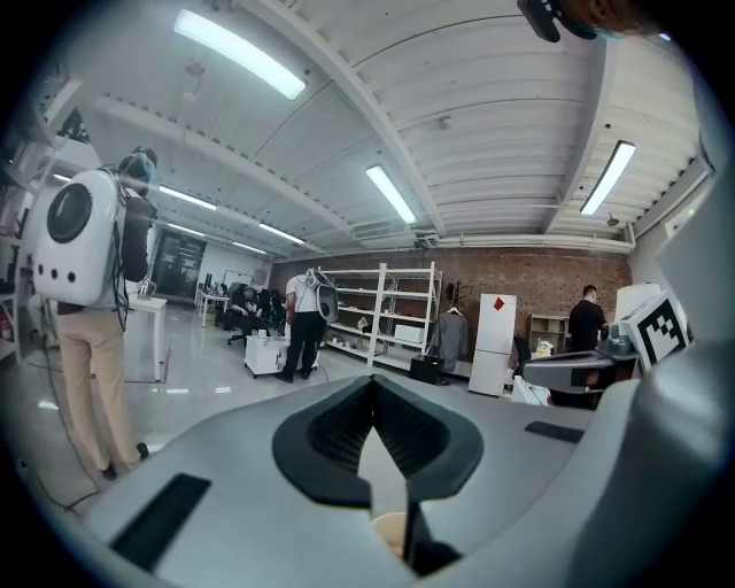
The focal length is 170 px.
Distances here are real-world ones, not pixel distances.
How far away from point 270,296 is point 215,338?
2.717 m

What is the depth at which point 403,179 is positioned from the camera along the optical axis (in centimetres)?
218.4

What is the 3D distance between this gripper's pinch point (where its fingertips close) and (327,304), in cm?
205.1

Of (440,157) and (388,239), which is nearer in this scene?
(440,157)

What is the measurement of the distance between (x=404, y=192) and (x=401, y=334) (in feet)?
7.734

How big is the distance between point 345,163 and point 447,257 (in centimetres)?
255.2

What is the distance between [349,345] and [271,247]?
14.126ft

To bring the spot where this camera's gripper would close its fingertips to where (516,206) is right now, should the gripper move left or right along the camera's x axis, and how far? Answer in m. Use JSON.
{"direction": "right", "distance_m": 2.013}

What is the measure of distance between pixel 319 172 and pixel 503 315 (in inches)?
133.47

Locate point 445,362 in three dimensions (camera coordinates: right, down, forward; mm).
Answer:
(1216, 1145, 2536)

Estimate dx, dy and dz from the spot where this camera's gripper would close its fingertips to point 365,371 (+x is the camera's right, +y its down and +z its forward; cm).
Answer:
(-6.5, 134.0, 272.3)

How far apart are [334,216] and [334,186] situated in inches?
35.62

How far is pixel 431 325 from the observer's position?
3176 mm

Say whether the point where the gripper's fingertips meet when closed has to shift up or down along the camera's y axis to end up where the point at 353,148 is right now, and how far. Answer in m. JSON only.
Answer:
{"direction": "up", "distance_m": 1.780}

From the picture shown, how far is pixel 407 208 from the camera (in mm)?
2251

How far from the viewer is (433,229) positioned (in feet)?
10.465

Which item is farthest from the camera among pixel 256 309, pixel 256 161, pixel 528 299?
pixel 256 309

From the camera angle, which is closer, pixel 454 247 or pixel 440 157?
pixel 440 157

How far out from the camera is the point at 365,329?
11.426 ft

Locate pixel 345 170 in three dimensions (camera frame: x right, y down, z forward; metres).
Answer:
(-0.337, -1.699, 2.142)

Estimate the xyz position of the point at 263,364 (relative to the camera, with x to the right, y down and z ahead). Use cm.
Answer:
(-130.2, 91.1, 185.6)

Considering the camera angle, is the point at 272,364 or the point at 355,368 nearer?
the point at 272,364

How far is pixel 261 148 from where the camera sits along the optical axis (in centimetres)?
170.1

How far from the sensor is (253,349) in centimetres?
189.4

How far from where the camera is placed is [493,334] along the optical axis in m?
2.166

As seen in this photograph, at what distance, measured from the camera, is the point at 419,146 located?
62.10 inches

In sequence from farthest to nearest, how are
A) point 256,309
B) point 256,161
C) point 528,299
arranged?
point 256,309, point 528,299, point 256,161
